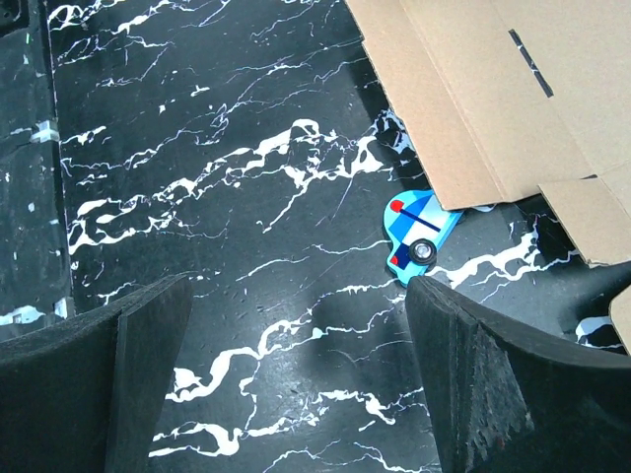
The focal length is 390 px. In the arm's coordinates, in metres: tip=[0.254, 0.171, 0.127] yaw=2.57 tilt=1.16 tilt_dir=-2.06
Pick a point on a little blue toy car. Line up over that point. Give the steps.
Little blue toy car: at (417, 226)
Where the gripper would land: (331, 310)
Gap right in the image ≈ 0.057 m
Gap up in the image ≈ 0.048 m
Image right, in the arm's axes = (cos(yaw), sin(yaw)) = (cos(2.57), sin(2.57)) = (-0.841, 0.541)
Image up, in the arm's axes = (-sin(yaw), cos(yaw)) = (-0.541, -0.841)
Move = gap right × image right + gap up × image up = 0.057 × (-0.841, 0.541) + 0.048 × (-0.541, -0.841) = (-0.074, -0.010) m
Goal = tip + move = (0.254, 0.171) + (-0.074, -0.010) = (0.180, 0.161) m
Length of the move = √((-0.074)² + (-0.010)²) = 0.075 m
Lined up to begin with (within 0.02 m)? 0.075 ≥ 0.02, so no
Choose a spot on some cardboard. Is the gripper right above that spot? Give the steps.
Cardboard: at (509, 91)
Where the gripper would land: (331, 310)
Gap right in the image ≈ 0.128 m
Gap up in the image ≈ 0.145 m
Image right, in the arm's axes = (cos(yaw), sin(yaw)) = (cos(2.57), sin(2.57)) = (-0.841, 0.541)
Image up, in the arm's axes = (-sin(yaw), cos(yaw)) = (-0.541, -0.841)
Move = gap right × image right + gap up × image up = 0.128 × (-0.841, 0.541) + 0.145 × (-0.541, -0.841) = (-0.186, -0.053) m
Goal = tip + move = (0.254, 0.171) + (-0.186, -0.053) = (0.068, 0.118) m
Length of the move = √((-0.186)² + (-0.053)²) = 0.193 m
Lined up (within 0.02 m)? 0.193 ≥ 0.02, so no
